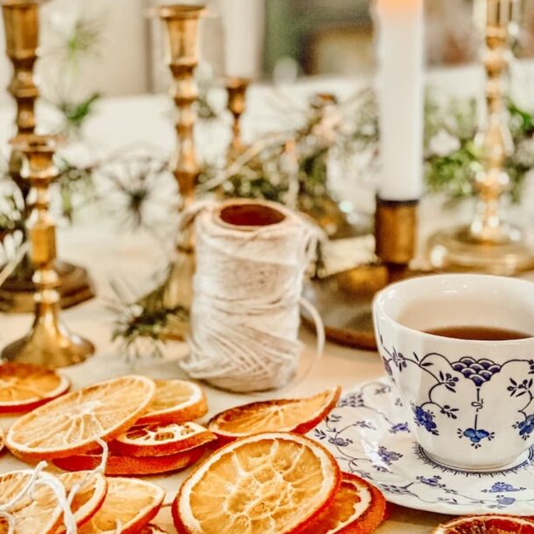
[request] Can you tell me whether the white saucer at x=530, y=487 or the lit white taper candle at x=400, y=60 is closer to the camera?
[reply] Of the white saucer at x=530, y=487 and the lit white taper candle at x=400, y=60, the shallower in depth is the white saucer.
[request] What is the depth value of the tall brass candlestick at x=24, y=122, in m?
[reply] The tall brass candlestick at x=24, y=122 is at a depth of 0.905 m.
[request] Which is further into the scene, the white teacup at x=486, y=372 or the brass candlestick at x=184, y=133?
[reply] Out of the white teacup at x=486, y=372 and the brass candlestick at x=184, y=133, the one further from the camera is the brass candlestick.
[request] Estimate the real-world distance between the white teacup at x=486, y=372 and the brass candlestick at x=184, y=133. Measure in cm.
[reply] distance from the white teacup at x=486, y=372 to the brass candlestick at x=184, y=133 is roughly 26.3 cm
